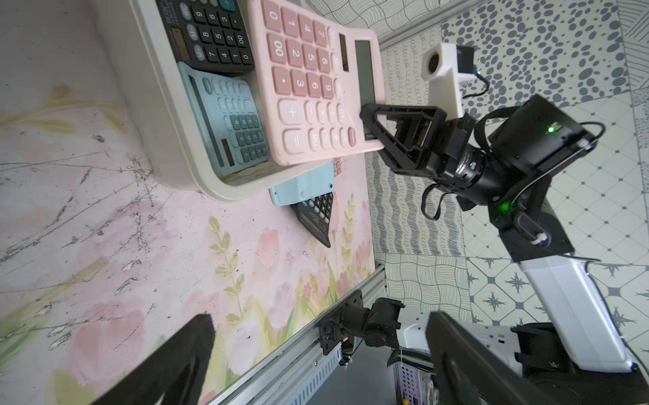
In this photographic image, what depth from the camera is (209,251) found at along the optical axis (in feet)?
1.052

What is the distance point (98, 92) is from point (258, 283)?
0.308 meters

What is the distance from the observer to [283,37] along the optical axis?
0.177m

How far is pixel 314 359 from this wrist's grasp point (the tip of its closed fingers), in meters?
0.460

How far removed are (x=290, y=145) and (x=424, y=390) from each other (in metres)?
0.997

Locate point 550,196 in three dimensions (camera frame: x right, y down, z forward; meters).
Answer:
(0.579, -0.001, 0.573)

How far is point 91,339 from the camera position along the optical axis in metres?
0.220

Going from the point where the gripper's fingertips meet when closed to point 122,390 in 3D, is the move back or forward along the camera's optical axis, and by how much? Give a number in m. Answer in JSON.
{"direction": "back", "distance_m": 0.035}

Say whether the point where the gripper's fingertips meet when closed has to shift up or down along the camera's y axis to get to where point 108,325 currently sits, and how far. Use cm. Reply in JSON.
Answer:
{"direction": "down", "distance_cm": 7.2}

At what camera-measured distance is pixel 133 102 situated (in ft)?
0.794

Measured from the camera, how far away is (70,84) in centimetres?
22.3

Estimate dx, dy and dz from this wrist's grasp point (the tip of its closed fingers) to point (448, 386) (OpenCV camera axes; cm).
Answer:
(4.7, 1.6, -1.1)

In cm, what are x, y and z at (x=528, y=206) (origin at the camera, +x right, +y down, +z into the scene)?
(23.7, 1.0, 26.0)

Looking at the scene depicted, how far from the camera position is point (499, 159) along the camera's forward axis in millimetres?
265

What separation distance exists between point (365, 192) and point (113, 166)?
0.637 meters

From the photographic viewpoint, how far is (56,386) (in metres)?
0.200

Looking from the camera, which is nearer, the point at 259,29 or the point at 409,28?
the point at 259,29

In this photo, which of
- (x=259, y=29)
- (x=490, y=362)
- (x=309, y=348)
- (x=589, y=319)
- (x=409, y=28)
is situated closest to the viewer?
(x=490, y=362)

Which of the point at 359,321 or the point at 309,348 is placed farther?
the point at 359,321

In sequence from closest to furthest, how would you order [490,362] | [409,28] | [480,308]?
[490,362] < [480,308] < [409,28]

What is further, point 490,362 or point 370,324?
point 370,324

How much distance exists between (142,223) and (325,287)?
1.277 feet

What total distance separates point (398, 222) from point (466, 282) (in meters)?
0.256

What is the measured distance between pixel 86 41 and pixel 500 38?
874 millimetres

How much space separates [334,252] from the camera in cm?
57.9

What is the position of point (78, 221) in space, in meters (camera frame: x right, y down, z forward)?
(-0.234, 0.022, 0.220)

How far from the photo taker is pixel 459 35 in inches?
26.79
